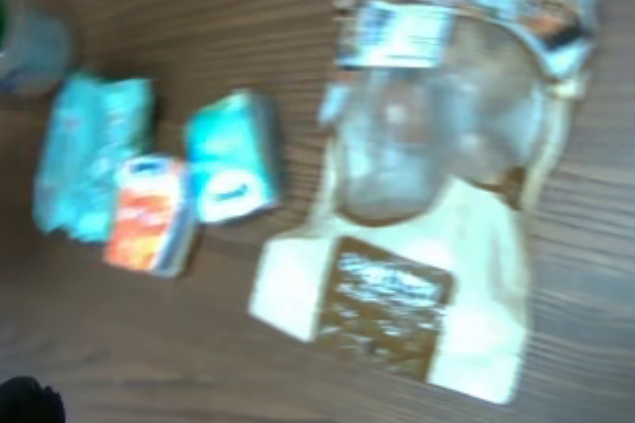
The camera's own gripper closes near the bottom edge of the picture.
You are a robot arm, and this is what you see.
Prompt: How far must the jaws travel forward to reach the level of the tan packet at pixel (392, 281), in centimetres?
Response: 20.9 centimetres

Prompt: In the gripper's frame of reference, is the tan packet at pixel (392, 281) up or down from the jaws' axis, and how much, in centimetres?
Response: down by 11.5 centimetres

